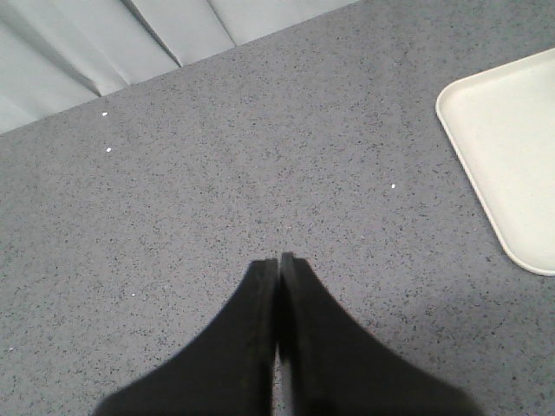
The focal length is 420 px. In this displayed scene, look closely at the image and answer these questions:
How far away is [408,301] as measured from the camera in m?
0.37

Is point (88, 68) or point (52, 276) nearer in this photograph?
point (52, 276)

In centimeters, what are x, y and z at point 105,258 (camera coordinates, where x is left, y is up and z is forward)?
(20.3, -8.2, 50.3)

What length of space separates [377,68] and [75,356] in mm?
466

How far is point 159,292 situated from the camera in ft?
1.49

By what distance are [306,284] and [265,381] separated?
0.03 metres

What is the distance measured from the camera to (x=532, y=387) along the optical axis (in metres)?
0.31

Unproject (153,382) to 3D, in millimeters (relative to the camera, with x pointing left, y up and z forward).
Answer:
(18, -28, 63)

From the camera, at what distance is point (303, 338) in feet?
0.25

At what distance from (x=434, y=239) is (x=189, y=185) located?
0.940ft

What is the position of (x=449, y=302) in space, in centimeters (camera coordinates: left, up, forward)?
(-14.2, -9.5, 35.4)

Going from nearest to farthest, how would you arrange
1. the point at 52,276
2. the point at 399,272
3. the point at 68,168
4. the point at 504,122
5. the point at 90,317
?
the point at 399,272 → the point at 504,122 → the point at 90,317 → the point at 52,276 → the point at 68,168

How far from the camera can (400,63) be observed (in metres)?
0.51

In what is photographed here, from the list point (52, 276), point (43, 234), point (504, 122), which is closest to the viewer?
point (504, 122)

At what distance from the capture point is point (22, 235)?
22.51 inches

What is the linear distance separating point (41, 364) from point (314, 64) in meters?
0.47

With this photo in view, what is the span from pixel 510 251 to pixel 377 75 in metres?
0.26

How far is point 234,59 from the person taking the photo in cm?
61.3

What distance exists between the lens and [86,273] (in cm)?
50.1

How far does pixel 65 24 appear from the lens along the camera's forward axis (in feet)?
1.85

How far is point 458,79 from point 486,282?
229 millimetres

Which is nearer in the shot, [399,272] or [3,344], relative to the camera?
[399,272]
